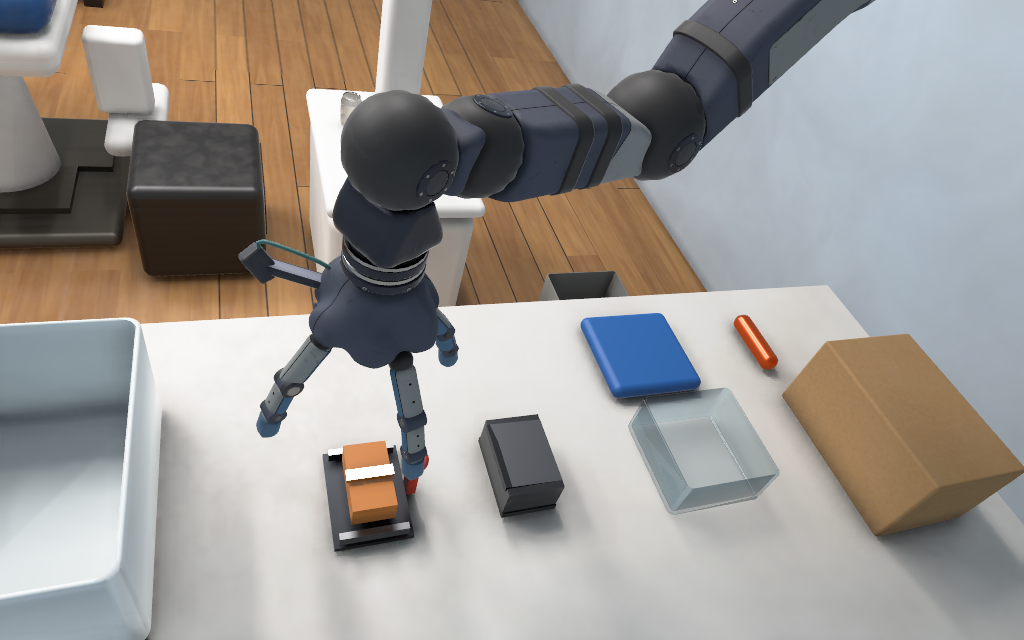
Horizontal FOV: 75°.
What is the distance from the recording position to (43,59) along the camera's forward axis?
62.88 inches

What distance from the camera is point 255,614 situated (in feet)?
2.019

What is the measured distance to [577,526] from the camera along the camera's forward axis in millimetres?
749

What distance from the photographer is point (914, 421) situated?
81.1cm

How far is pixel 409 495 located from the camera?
73.0 centimetres

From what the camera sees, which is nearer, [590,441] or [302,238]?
[590,441]

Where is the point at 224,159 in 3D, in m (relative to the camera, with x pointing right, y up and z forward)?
(-0.813, 0.454, 1.904)

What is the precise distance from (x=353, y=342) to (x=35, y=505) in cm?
39.8

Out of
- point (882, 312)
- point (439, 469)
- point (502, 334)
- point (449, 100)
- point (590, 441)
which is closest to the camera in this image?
point (439, 469)

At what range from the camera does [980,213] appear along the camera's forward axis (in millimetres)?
1549

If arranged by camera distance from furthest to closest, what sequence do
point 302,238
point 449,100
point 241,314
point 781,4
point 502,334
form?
point 449,100
point 302,238
point 241,314
point 502,334
point 781,4

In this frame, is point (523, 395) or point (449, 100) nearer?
point (523, 395)

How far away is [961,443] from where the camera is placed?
2.634ft

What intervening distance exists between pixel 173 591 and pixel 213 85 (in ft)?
8.450

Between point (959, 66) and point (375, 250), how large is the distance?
66.93 inches

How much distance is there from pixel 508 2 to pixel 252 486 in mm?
3886

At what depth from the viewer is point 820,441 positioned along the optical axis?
90.0cm

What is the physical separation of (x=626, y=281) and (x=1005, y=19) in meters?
1.283

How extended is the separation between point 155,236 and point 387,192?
172.3cm

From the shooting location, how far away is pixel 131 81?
193.6cm

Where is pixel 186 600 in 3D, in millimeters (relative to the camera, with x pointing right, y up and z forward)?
(-295, -254, 611)

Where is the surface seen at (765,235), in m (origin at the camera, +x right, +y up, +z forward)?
(0.829, 0.276, 2.203)

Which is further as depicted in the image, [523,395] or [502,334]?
[502,334]
